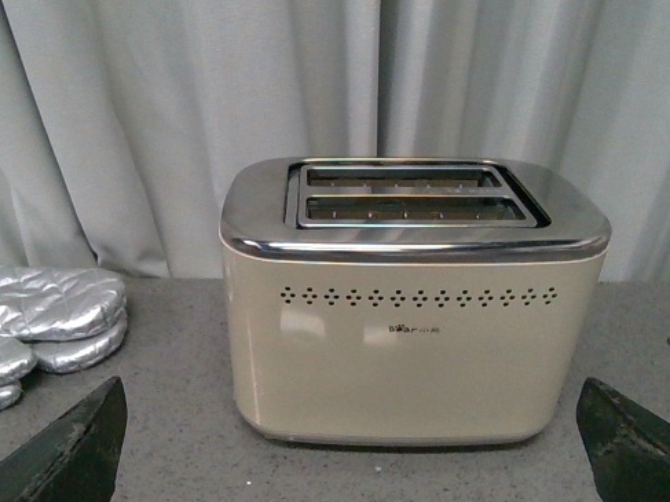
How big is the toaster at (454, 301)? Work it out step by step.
True size ≈ 23.1 cm
Edges: (227, 301), (590, 301)
Apparent size = 590 - 227 = 363 px
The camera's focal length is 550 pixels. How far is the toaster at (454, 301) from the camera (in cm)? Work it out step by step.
Distance from the camera = focal length × true size / apparent size = 550 × 23.1 / 363 = 35.0 cm
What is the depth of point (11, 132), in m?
0.52
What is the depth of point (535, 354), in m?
0.36
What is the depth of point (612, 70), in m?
0.54
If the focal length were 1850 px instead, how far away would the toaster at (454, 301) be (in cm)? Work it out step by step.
Distance from the camera = focal length × true size / apparent size = 1850 × 23.1 / 363 = 117.7 cm
